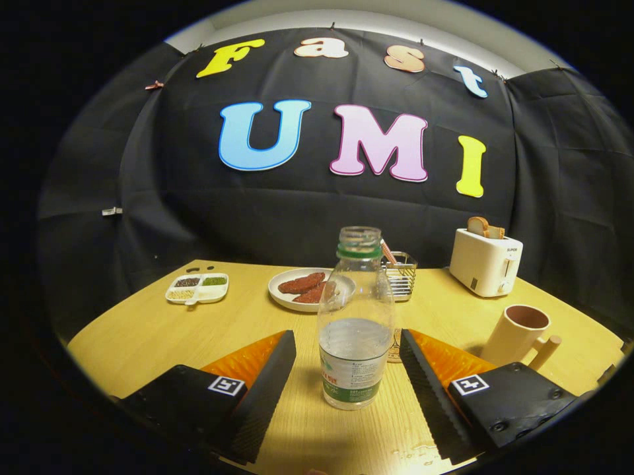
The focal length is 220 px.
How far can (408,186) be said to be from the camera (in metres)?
0.681

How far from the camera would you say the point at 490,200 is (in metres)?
0.719

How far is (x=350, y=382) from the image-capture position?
136mm

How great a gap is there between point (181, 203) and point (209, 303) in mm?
461

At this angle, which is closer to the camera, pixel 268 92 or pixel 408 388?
pixel 408 388

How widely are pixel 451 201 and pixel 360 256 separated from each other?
762 mm

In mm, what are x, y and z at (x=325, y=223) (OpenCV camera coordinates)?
(28, -52, 690)

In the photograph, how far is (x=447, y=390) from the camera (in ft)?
0.182

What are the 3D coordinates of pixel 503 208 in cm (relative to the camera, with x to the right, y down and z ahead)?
(86.6, -17.3, 73.1)

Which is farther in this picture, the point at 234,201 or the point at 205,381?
the point at 234,201

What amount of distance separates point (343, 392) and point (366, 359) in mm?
59

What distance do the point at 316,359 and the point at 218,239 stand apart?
1.937ft

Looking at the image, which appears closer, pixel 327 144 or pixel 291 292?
pixel 291 292

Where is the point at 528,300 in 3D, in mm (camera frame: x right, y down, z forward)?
(527, 182, 325)

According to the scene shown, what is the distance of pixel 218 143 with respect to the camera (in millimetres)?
619

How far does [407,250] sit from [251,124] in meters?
0.746

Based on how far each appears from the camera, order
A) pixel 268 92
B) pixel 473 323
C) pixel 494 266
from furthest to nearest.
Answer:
pixel 268 92
pixel 494 266
pixel 473 323

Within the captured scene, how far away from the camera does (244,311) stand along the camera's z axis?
400 millimetres

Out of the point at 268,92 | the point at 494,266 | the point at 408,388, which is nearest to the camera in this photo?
the point at 408,388

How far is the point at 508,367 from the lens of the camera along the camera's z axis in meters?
0.048

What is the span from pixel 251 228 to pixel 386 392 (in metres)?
0.634

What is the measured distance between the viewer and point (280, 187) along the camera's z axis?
663 mm

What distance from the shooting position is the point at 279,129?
2.045ft
